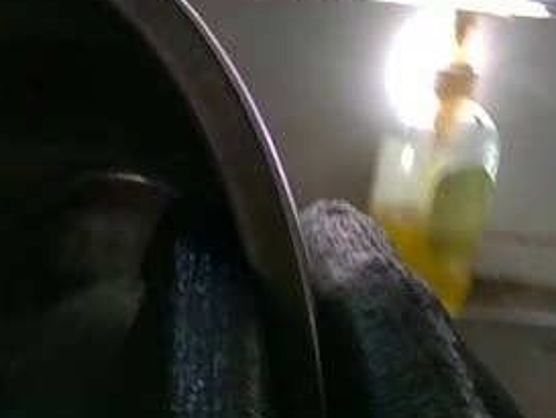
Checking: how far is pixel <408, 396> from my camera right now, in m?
0.065
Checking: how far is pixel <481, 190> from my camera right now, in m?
0.524
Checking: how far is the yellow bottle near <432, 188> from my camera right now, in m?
0.514
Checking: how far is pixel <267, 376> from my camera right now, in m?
0.069
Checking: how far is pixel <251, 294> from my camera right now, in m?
0.074
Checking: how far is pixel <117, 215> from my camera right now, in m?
0.144
